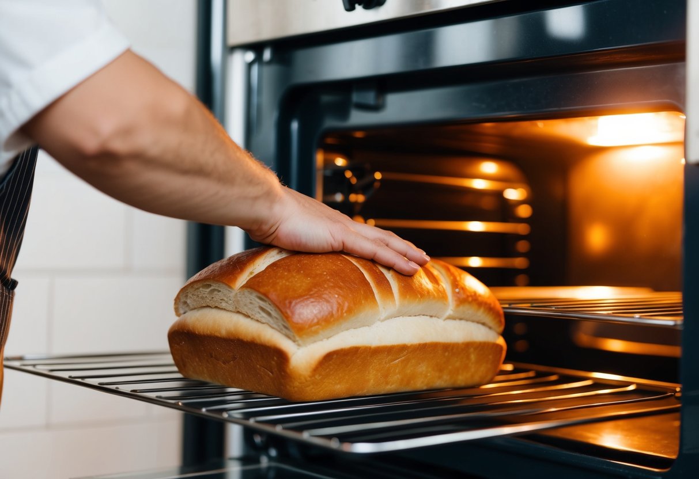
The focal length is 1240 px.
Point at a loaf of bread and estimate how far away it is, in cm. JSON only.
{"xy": [335, 325], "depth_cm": 106.0}
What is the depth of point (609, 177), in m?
1.41
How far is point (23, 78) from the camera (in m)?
0.89
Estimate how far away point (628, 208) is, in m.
1.39
